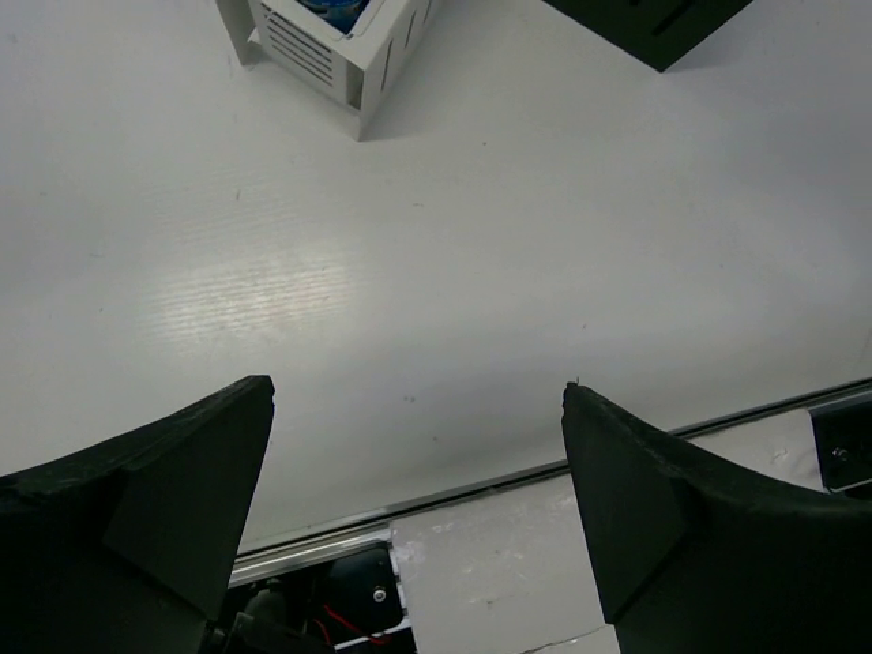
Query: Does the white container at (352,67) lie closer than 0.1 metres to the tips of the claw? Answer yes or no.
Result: no
